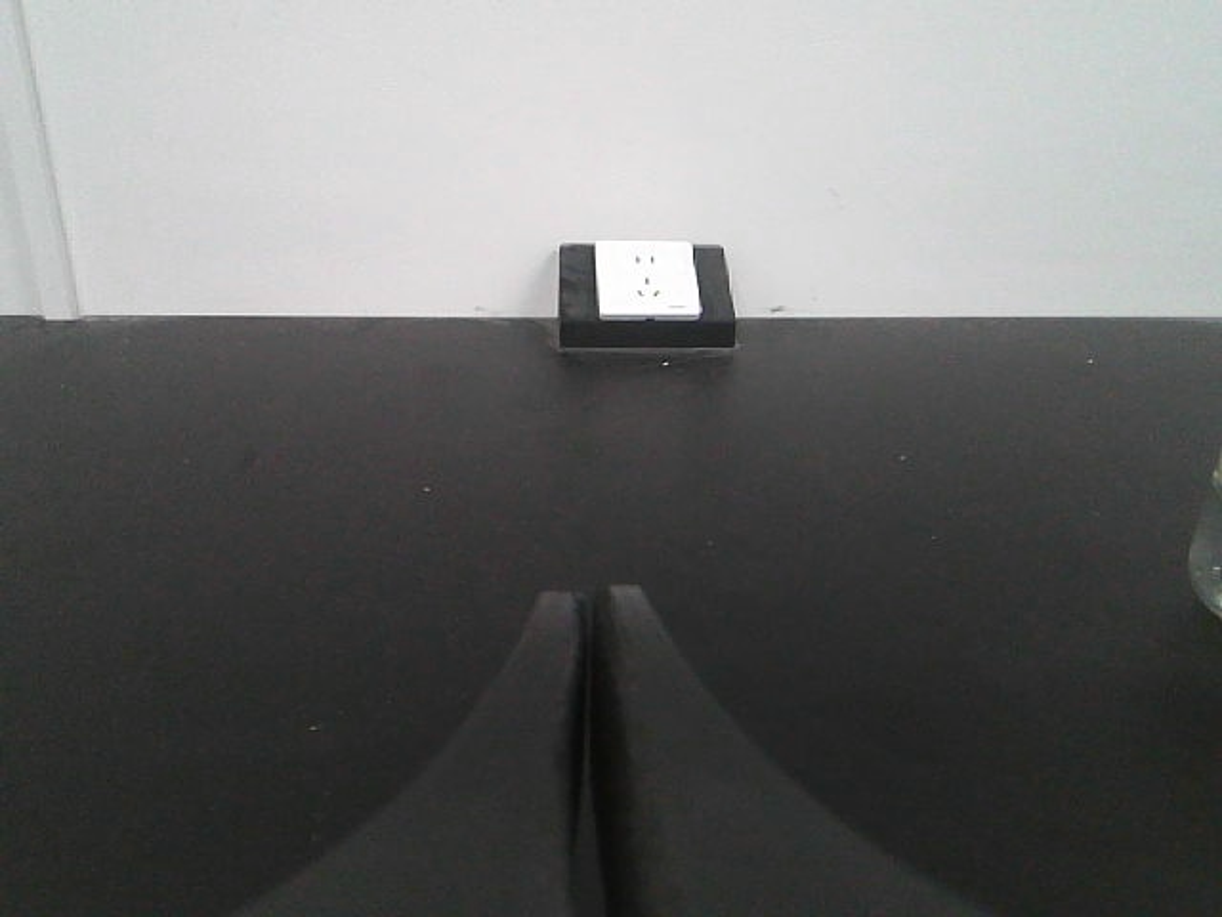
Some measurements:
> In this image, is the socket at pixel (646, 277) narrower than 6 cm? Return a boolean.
False
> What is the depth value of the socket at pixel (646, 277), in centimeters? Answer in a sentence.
The socket at pixel (646, 277) is at a depth of 78.3 cm.
